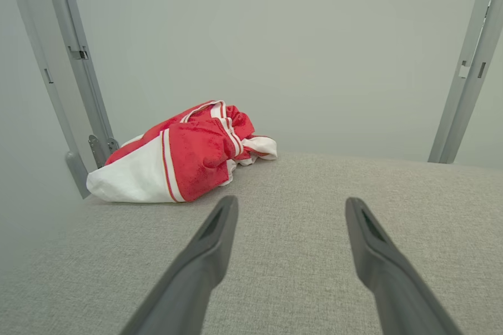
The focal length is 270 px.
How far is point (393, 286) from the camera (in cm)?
6.8
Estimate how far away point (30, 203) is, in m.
0.63
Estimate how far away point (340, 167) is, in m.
0.42
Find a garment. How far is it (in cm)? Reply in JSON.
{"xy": [175, 162], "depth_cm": 30.8}
